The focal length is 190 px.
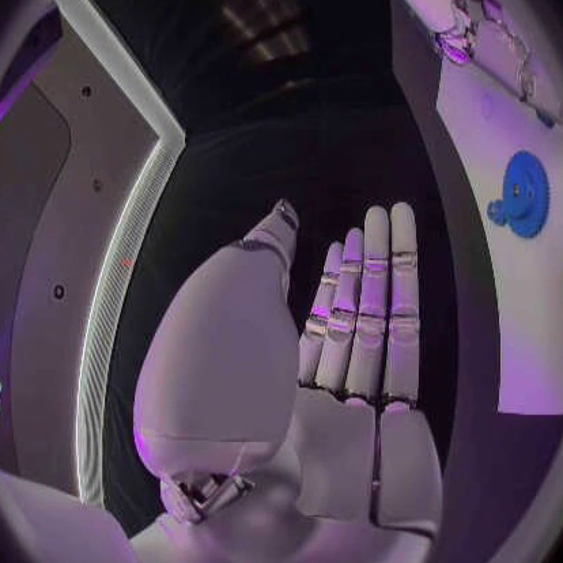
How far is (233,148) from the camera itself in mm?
1055

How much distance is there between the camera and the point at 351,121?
77.2cm

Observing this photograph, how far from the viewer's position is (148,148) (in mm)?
1138

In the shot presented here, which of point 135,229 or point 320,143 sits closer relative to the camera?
point 320,143

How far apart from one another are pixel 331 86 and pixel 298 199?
2.697ft

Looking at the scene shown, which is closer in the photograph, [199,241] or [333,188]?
[333,188]

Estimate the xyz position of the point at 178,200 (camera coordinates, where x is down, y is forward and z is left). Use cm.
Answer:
(-45.0, 110.6, 71.0)

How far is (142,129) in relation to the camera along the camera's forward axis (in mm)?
1041

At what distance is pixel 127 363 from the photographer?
838 millimetres

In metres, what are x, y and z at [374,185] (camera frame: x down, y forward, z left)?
(-0.298, 0.626, -0.364)

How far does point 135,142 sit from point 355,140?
1579 mm

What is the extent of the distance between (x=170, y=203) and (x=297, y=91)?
111.6 centimetres

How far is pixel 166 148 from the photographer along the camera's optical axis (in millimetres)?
1268

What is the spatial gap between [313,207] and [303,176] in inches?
6.33

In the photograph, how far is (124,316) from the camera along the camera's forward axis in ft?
3.200

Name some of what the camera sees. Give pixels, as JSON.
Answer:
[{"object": "gear", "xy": [525, 193]}]

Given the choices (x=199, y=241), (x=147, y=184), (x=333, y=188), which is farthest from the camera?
(x=147, y=184)

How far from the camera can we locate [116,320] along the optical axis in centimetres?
96.3
